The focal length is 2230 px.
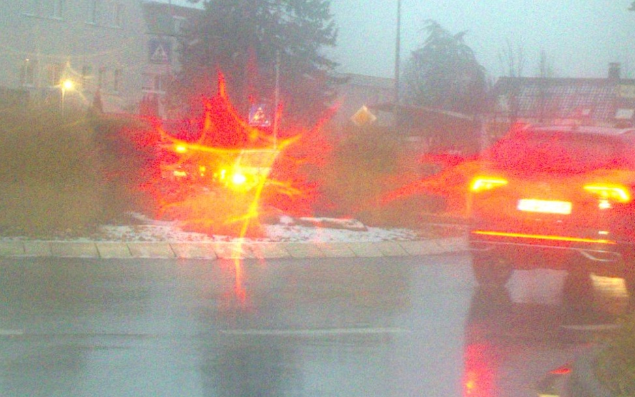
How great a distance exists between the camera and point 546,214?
21.1 m

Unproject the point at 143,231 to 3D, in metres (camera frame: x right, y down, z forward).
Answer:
(-1.94, 0.36, 24.84)

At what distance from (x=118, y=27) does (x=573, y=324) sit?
55850 millimetres

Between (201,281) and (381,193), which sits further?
(381,193)

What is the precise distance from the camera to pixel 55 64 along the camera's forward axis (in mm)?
75597

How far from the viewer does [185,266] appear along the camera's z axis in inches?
952

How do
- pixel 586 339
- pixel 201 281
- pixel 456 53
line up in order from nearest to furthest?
1. pixel 586 339
2. pixel 201 281
3. pixel 456 53

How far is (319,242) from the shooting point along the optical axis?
25.4 meters

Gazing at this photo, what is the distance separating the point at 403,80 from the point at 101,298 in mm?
39918

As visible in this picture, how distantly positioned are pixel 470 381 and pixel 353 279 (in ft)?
30.3

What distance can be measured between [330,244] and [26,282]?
354 centimetres

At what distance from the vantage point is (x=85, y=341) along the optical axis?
24.8m

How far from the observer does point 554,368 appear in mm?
21038

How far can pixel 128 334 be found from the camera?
2543 centimetres

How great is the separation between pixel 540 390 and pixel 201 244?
15.5 feet

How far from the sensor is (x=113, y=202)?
2502 cm

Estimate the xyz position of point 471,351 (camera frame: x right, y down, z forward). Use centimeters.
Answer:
(147, 146, 2144)

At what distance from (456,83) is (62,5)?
684 inches

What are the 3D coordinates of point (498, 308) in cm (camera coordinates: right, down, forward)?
(172, 104, 2128)

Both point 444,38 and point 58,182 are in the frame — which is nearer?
point 58,182

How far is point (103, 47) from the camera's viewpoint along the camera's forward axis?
75.8 m

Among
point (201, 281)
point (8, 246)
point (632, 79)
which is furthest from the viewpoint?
point (632, 79)

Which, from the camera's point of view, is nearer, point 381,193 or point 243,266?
point 243,266
